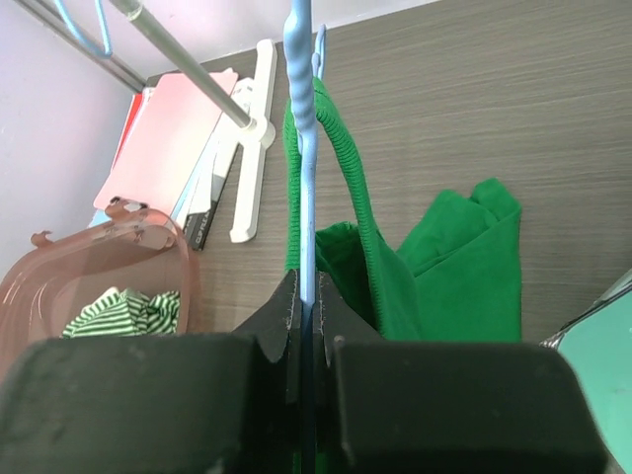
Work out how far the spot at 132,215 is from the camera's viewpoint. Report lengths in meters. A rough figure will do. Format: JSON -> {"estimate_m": 0.54}
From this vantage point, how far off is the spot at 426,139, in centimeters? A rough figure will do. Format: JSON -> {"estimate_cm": 50}
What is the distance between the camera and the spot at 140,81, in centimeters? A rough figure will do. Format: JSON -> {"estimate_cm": 85}
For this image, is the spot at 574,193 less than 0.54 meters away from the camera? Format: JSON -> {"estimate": true}
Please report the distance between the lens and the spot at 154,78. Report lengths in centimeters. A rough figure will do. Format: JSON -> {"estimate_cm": 84}
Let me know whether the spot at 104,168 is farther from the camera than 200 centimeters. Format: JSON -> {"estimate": false}
